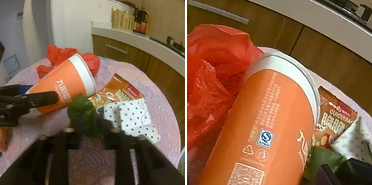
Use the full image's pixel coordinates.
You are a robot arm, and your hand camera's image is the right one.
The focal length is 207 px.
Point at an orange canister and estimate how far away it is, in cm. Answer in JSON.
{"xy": [254, 149], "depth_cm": 9.9}
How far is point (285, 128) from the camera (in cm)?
10.9
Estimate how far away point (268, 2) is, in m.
0.355
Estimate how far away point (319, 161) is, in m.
0.149
